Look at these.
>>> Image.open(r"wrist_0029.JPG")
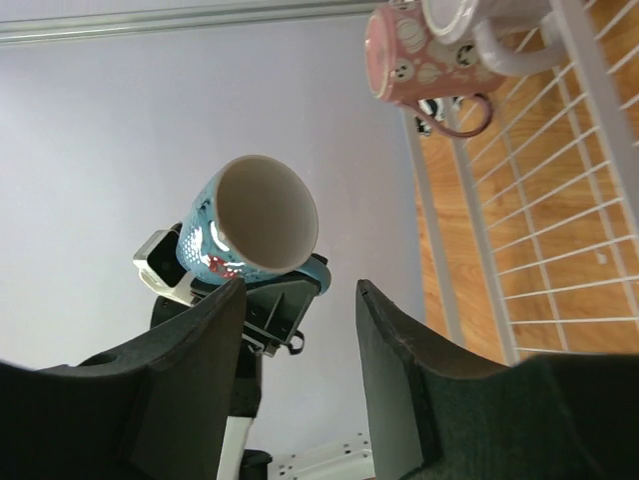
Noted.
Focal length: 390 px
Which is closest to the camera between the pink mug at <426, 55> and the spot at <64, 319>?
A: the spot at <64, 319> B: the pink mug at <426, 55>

B: the pink mug at <426, 55>

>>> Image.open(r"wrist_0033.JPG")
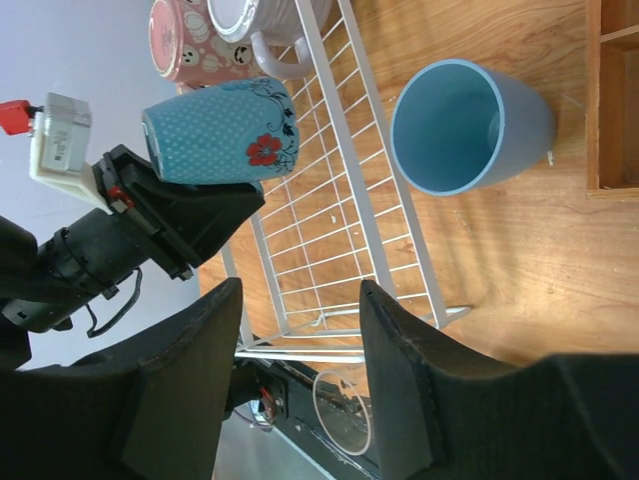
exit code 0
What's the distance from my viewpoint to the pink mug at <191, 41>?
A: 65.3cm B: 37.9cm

B: 37.9cm

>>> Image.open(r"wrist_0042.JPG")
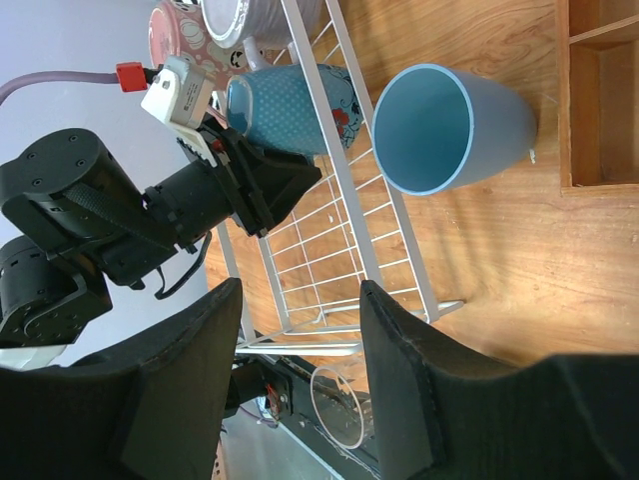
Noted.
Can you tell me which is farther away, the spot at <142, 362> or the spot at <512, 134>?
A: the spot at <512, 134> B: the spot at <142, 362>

A: the spot at <512, 134>

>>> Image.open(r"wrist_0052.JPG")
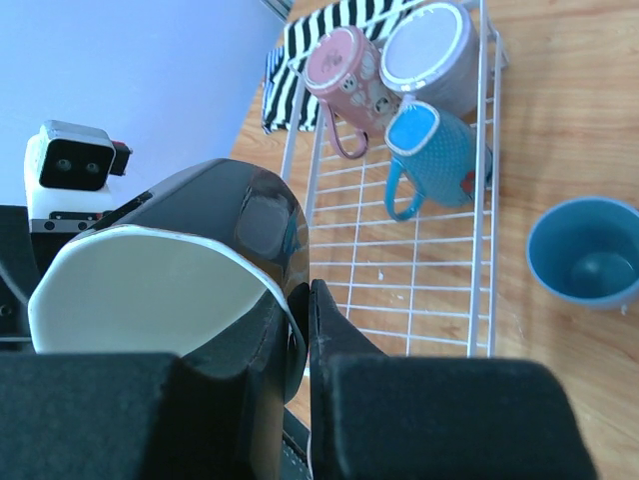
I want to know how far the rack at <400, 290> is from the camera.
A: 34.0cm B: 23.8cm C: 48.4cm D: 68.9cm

C: 48.4cm

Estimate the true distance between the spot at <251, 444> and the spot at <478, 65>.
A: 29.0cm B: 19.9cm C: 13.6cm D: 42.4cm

D: 42.4cm

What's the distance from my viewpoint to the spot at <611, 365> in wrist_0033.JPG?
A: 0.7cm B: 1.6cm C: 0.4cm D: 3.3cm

D: 3.3cm

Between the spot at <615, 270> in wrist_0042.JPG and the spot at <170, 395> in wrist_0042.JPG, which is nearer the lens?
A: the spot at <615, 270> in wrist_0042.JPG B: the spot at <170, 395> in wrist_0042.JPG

B: the spot at <170, 395> in wrist_0042.JPG

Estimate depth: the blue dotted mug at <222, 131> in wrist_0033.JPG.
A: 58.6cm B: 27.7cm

B: 27.7cm

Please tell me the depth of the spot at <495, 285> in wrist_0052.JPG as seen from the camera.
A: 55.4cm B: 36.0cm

B: 36.0cm

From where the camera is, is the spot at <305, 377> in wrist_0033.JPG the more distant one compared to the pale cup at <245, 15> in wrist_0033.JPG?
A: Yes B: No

A: Yes

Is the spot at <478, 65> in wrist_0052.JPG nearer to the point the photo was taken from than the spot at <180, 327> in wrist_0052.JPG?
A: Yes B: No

B: No

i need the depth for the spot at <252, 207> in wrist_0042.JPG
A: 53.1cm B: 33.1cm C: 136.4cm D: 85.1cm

B: 33.1cm

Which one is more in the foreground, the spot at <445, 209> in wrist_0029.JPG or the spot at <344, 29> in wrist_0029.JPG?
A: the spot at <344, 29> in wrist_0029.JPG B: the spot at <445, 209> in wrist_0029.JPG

B: the spot at <445, 209> in wrist_0029.JPG

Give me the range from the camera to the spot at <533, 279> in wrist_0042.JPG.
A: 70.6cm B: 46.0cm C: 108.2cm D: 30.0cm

D: 30.0cm

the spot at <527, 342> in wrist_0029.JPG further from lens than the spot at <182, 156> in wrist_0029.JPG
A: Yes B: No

B: No

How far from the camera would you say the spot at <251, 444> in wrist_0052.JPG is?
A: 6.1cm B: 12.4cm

A: 6.1cm

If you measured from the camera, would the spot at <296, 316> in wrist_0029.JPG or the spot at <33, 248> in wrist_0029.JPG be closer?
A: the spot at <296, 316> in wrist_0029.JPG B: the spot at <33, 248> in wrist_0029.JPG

A: the spot at <296, 316> in wrist_0029.JPG

